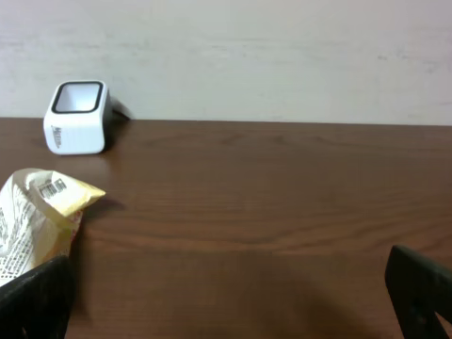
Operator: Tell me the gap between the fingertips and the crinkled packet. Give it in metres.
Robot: Roughly 0.222 metres.
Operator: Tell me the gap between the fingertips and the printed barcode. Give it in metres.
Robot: Roughly 0.285 metres.
